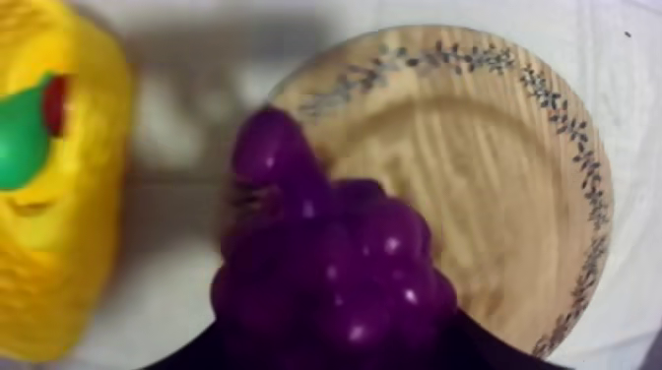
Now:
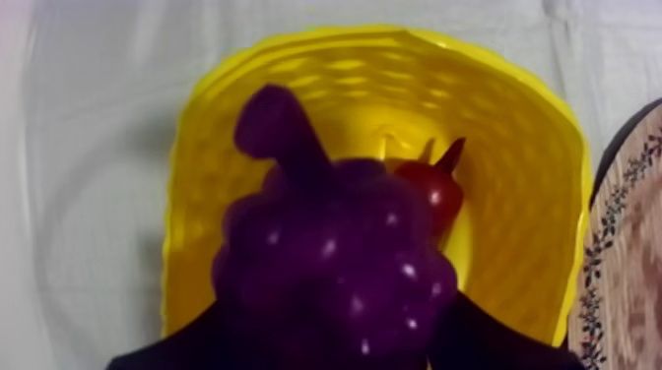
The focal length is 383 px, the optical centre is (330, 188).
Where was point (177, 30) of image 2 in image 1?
out of view
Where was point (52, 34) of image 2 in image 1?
out of view
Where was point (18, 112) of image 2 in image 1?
out of view
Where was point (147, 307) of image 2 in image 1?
out of view
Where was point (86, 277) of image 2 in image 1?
out of view
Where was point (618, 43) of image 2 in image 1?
out of view
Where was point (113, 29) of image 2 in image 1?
out of view
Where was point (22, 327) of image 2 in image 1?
out of view
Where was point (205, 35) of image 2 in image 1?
out of view
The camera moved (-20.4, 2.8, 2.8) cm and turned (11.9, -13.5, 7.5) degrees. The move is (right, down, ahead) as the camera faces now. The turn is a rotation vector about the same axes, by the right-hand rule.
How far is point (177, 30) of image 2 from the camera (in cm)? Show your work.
In image 1: out of view, so can't triangulate
Depth ≈ 28.8 cm
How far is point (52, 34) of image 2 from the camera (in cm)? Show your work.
In image 1: out of view, so can't triangulate
Depth ≈ 31.0 cm
